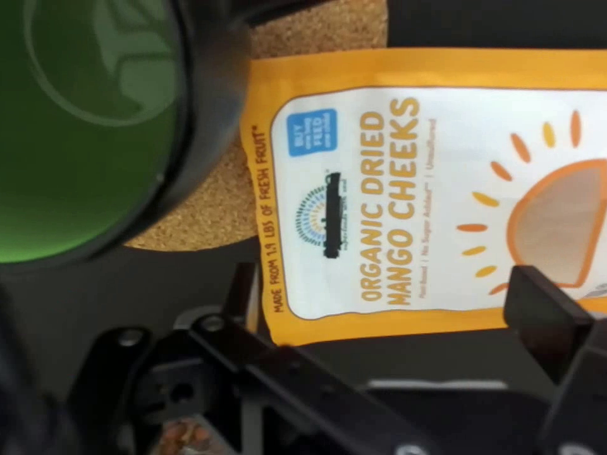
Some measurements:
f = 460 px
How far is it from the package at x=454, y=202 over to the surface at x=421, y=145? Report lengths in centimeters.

I'd say 2.8 cm.

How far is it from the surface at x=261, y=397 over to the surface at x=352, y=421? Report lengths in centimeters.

I'd say 2.2 cm.

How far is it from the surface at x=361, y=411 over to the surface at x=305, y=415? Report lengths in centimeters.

I'd say 1.0 cm.

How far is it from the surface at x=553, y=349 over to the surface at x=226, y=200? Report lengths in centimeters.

I'd say 14.5 cm.

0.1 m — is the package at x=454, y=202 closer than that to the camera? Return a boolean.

false

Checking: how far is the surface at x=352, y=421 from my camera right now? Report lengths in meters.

It's roughly 0.075 m from the lens.

